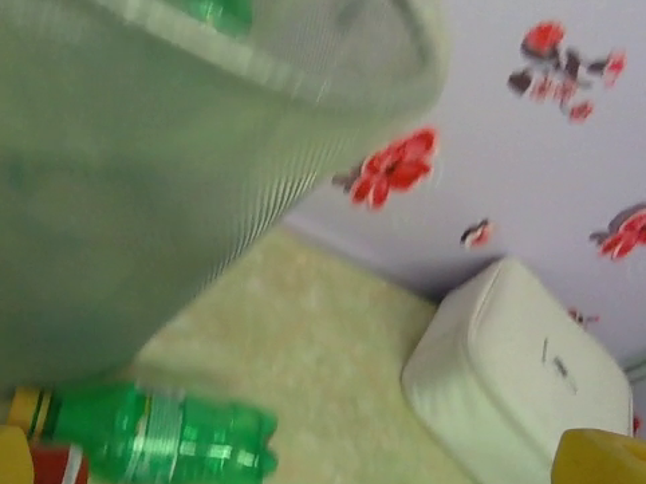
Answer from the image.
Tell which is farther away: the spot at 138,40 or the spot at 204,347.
The farther one is the spot at 204,347.

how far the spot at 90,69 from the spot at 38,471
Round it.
Around 8 inches, point to point.

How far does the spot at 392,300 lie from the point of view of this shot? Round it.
About 25 inches.

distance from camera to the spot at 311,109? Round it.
It's roughly 6 inches from the lens.

